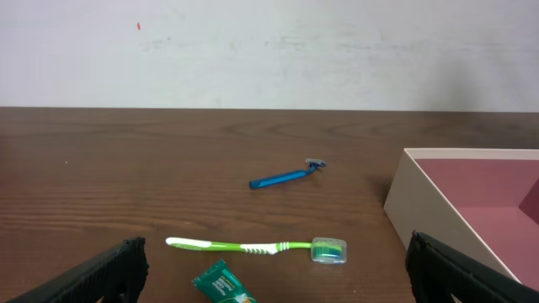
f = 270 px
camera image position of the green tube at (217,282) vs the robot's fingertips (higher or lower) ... Lower.
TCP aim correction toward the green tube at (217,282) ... 0.05 m left, then 0.15 m down.
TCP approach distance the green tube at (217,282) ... 0.10 m.
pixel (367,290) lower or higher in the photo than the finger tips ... Lower.
